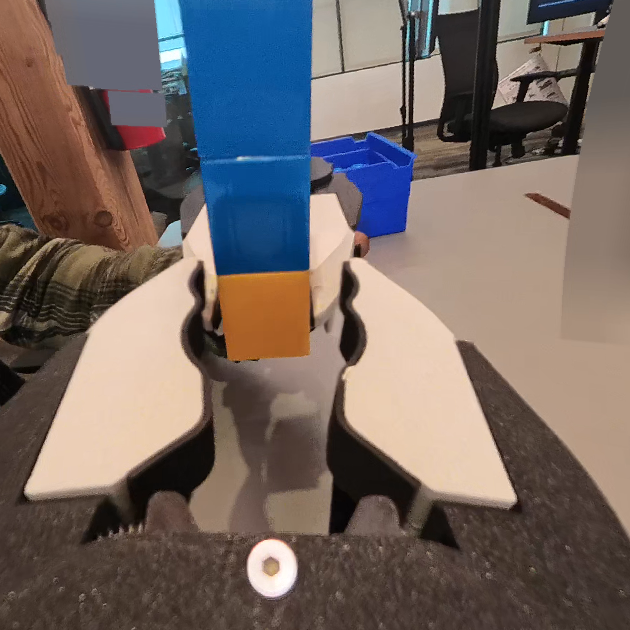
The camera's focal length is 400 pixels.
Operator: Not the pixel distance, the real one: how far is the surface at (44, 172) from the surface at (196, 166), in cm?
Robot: 212.3cm
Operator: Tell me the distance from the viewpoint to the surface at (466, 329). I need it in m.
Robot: 0.377m
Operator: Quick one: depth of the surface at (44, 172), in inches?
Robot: 27.2in
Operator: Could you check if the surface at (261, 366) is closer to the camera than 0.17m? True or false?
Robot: false
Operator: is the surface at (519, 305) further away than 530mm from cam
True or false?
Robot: false
